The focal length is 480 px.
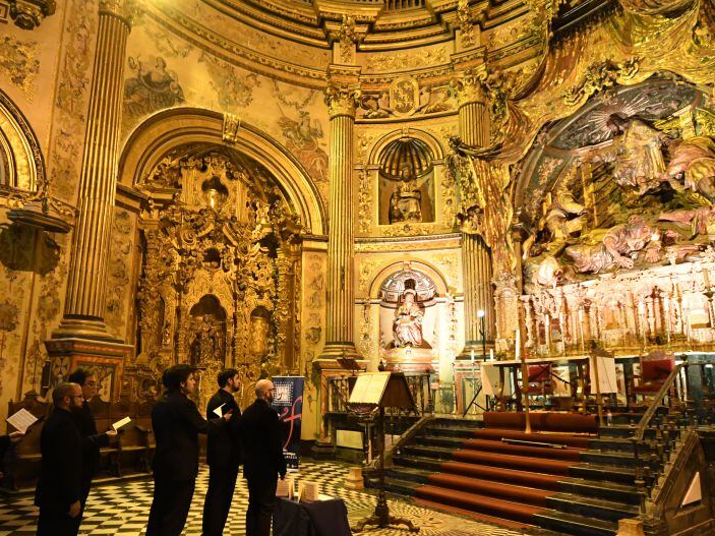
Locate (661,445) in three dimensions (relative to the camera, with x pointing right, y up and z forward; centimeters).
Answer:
(363, -216, 584)

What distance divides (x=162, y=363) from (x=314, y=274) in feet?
14.8

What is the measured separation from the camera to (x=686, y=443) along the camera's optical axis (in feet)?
18.8

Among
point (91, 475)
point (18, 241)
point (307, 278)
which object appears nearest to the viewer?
point (91, 475)

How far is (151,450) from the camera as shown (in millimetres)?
8419

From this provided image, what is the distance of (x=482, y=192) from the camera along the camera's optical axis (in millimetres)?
12008

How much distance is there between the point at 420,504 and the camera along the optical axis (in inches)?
258

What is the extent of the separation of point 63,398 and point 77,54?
8574 millimetres

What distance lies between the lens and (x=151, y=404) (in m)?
9.21

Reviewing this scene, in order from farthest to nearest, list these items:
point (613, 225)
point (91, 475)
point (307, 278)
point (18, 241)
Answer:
1. point (307, 278)
2. point (613, 225)
3. point (18, 241)
4. point (91, 475)

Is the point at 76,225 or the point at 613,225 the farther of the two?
the point at 613,225

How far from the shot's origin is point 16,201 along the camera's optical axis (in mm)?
7909

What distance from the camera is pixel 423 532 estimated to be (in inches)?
204

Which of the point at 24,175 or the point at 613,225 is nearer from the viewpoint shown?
the point at 24,175

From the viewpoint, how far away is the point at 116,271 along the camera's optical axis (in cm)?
968

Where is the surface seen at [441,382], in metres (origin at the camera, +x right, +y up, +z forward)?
(2.08, -2.90, 11.93)

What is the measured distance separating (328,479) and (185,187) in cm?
800

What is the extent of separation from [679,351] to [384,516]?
725 cm

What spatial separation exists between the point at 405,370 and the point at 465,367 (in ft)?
5.14

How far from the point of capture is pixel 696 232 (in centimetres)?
968

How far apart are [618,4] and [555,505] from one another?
1003 cm

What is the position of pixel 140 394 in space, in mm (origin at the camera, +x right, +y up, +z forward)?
(-4796, -2798, 10128)
